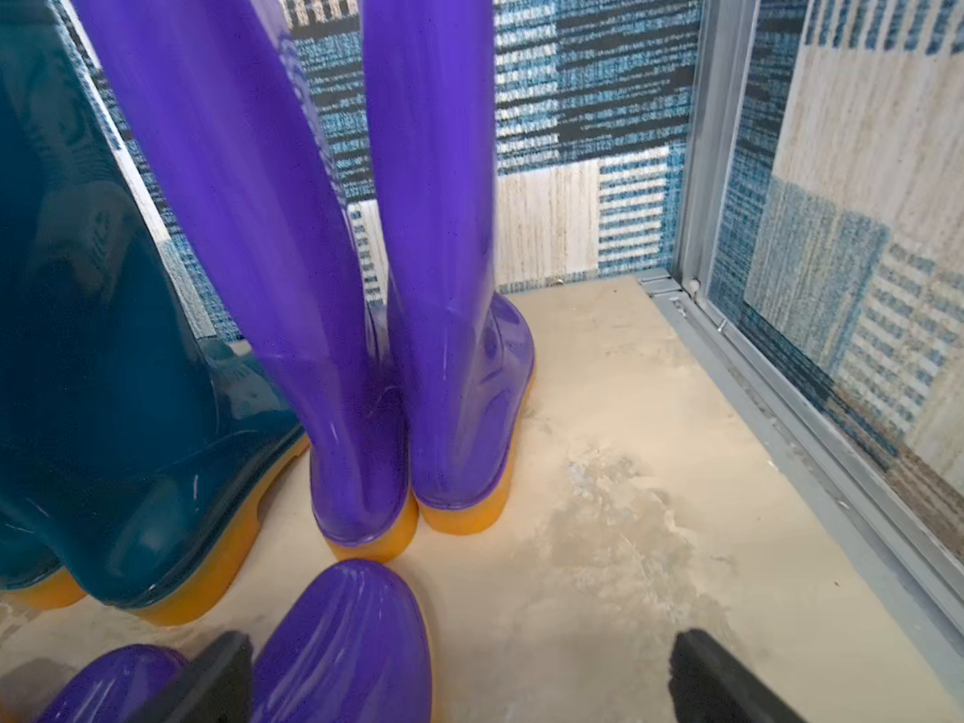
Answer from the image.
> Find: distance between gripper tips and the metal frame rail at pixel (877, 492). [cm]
34.2
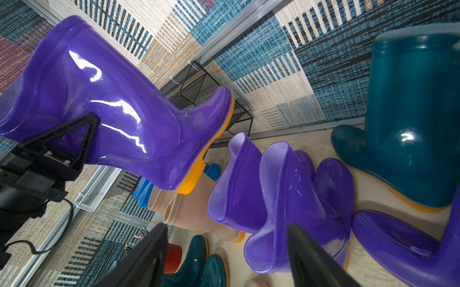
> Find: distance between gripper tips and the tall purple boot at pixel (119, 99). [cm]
24.6
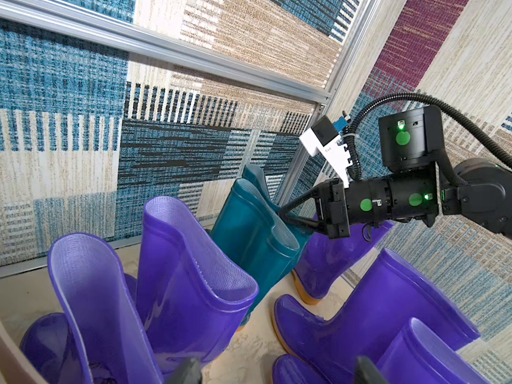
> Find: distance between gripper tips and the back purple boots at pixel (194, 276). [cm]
17.4
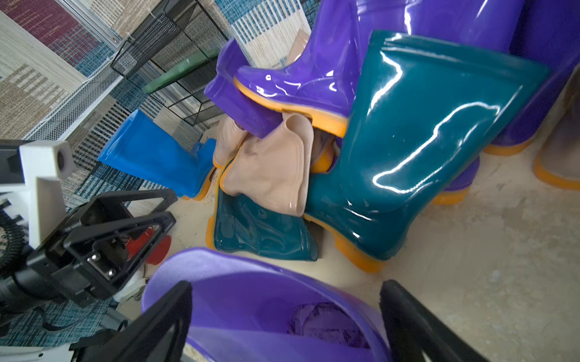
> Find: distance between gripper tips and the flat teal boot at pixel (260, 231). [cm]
34.9
